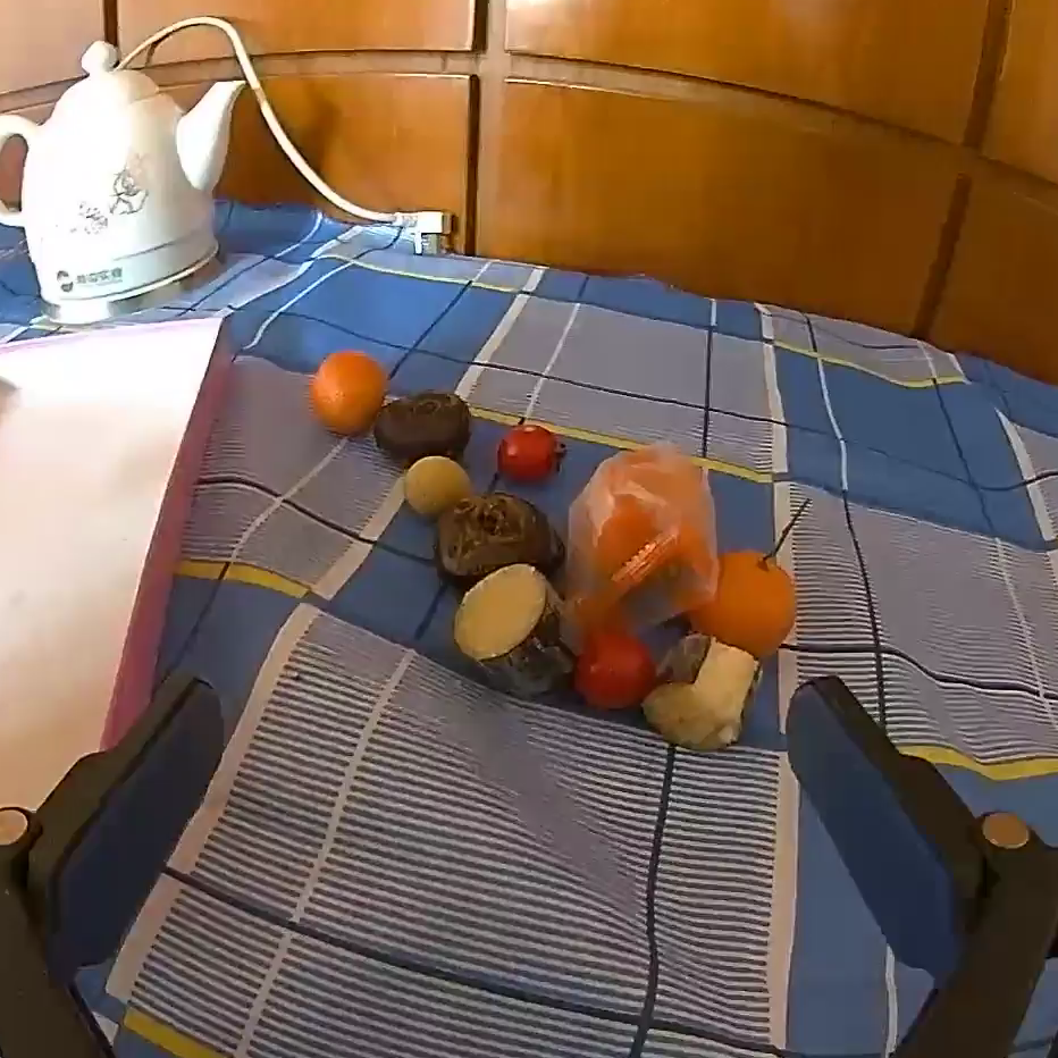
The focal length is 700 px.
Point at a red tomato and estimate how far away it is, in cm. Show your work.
Position in the image: (615, 672)
Edge pixels: (576, 669), (655, 669)
Apparent size = 655 - 576 = 79 px
True size: about 2.6 cm
Distance = focal length * true size / apparent size = 700 * 2.6 / 79 = 23.0 cm
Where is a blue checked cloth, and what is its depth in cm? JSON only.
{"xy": [438, 913], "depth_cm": 15.6}
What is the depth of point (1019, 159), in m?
0.39
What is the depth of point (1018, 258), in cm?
43.9
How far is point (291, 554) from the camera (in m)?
0.26
